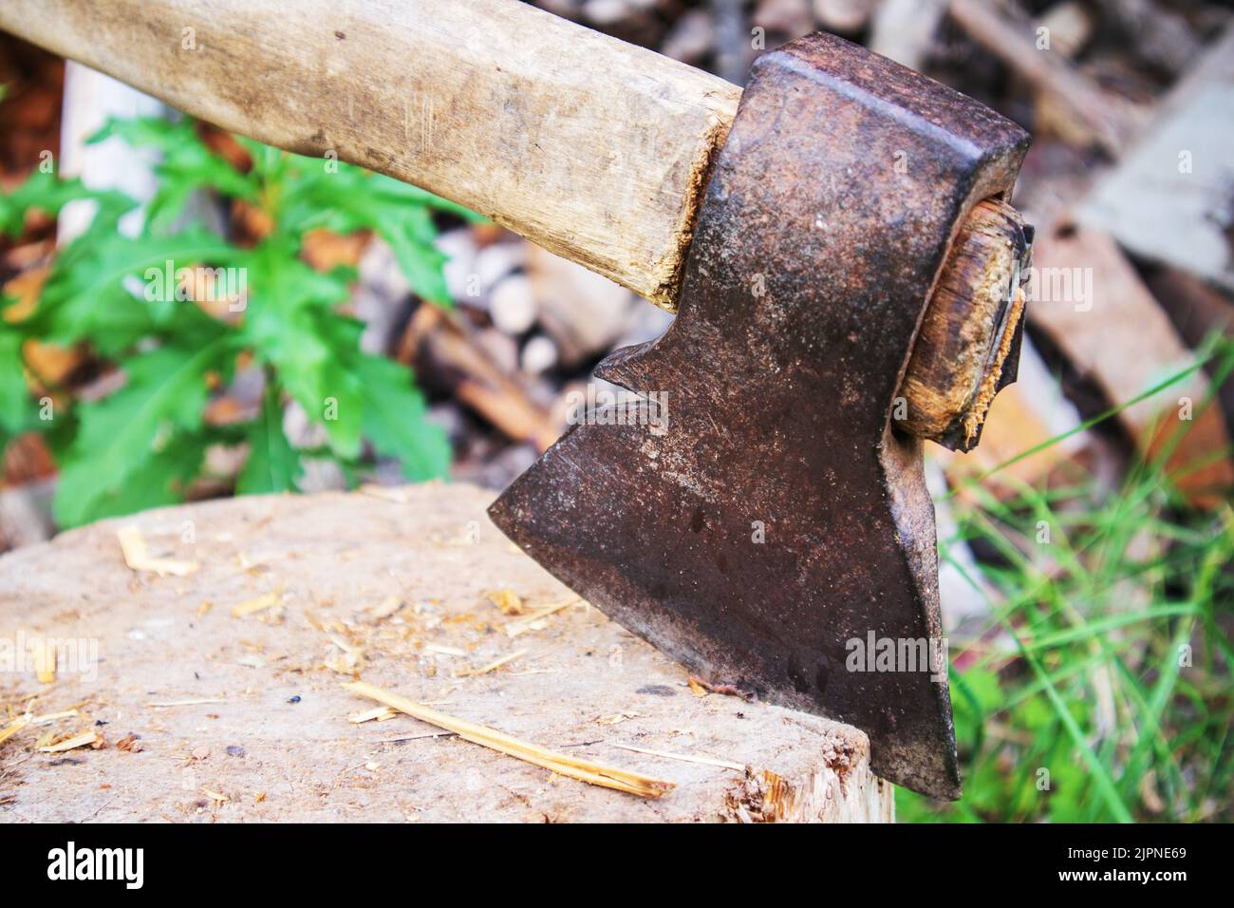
the axe head z distance from camera = 34 cm
the point at (770, 633) depth value = 36 cm
the wood chip located at (521, 747) depth from viewpoint = 33 cm
measured depth of the point at (208, 582) = 42 cm
distance camera to the point at (280, 521) = 46 cm
spatial distance the axe head located at (786, 411) to the point at (271, 579) = 16 cm
distance camera to the point at (271, 579) = 42 cm
